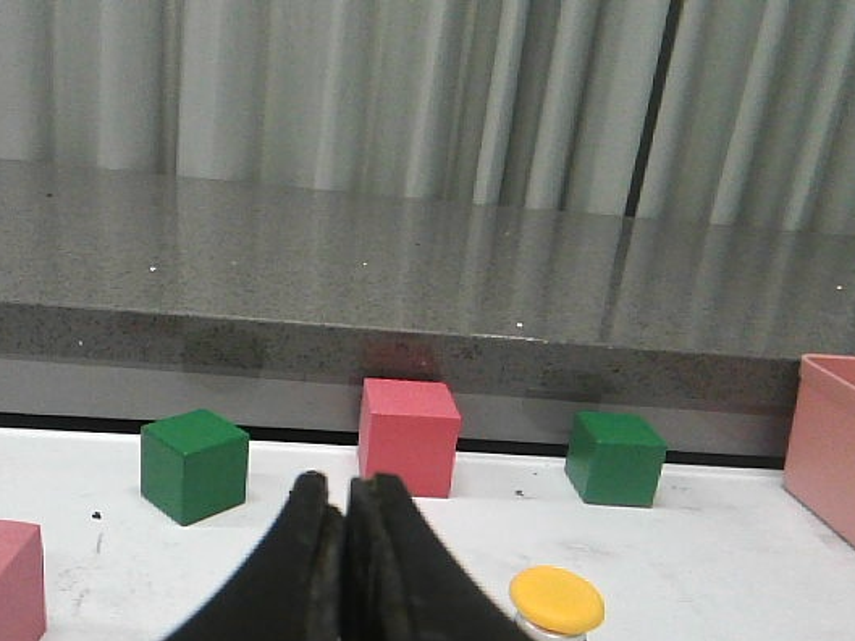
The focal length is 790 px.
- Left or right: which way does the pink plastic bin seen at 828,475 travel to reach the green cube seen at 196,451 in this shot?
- left
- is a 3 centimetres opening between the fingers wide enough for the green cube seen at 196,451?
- no
